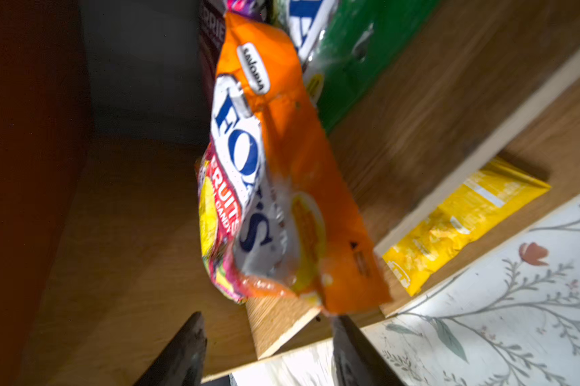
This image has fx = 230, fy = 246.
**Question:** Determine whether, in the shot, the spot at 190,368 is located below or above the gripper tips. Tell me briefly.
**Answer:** In the shot, the spot at 190,368 is below the gripper tips.

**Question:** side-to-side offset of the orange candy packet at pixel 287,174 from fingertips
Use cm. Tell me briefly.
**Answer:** About 0.8 cm to the right.

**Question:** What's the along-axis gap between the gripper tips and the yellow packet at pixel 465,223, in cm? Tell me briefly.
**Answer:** Still 7.6 cm.

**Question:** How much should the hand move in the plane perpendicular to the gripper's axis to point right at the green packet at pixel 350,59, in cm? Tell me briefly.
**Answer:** Roughly 3.3 cm to the right and 9.3 cm up.

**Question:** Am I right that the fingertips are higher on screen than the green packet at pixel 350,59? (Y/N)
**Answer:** N.

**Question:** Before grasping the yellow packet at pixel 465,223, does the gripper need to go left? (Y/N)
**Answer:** N

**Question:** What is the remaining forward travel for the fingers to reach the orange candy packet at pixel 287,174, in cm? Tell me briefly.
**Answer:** 2.0 cm or so.

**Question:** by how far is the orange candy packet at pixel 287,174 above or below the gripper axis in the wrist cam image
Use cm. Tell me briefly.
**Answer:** Roughly 5.5 cm up.

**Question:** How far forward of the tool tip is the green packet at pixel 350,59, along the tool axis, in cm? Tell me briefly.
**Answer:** 4.0 cm from the fingertips.

